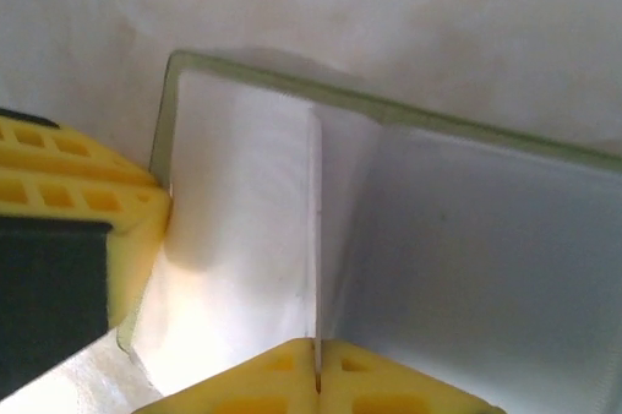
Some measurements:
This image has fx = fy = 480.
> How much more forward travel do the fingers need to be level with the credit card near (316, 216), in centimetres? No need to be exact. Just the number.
5
